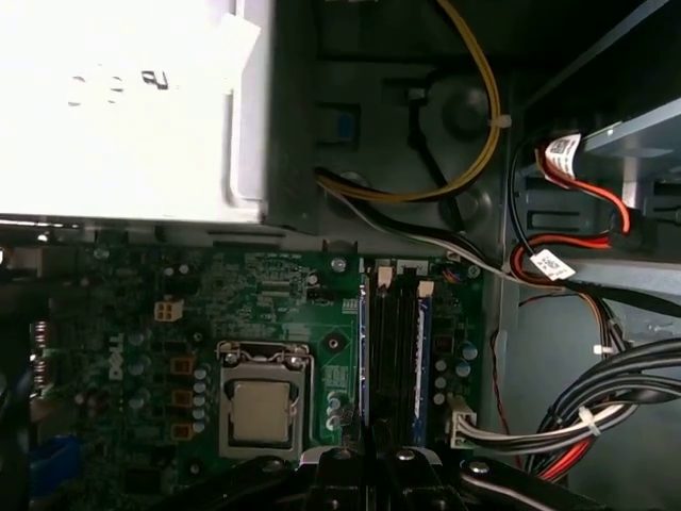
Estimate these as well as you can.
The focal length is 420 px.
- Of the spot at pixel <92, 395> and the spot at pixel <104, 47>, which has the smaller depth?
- Pretty sure it's the spot at pixel <104, 47>.
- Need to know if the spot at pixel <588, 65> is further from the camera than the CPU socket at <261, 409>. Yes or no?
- no
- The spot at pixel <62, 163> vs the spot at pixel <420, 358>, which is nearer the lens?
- Should be the spot at pixel <62, 163>.
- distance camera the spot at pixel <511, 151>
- That's 23 cm.
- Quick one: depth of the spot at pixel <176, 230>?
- Depth: 24 cm.
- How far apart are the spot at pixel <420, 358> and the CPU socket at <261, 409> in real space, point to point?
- Looks like 9 cm.
